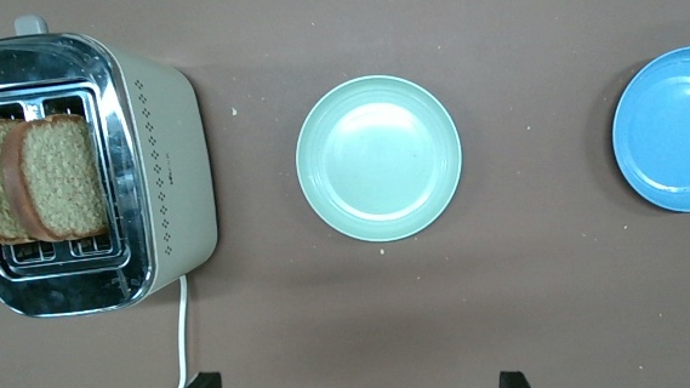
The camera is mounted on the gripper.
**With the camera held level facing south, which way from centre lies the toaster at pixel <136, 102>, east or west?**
East.

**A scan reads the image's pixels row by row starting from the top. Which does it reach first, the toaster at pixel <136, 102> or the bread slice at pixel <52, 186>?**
The toaster.

